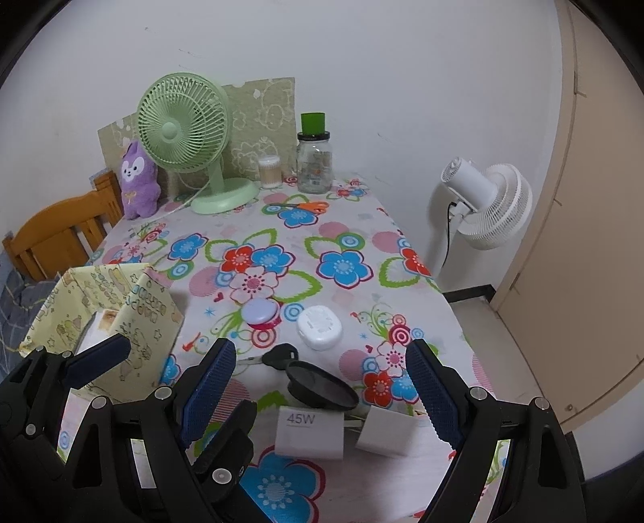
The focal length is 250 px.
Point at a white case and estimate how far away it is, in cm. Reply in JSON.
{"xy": [320, 326], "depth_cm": 26.2}
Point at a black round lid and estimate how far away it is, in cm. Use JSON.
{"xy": [322, 386], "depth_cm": 20.7}
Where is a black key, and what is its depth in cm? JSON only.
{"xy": [278, 358], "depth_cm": 24.9}
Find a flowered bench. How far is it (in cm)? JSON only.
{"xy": [346, 241], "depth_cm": 40.9}
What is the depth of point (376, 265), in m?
0.363
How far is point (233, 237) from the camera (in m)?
0.428
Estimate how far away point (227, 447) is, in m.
0.074
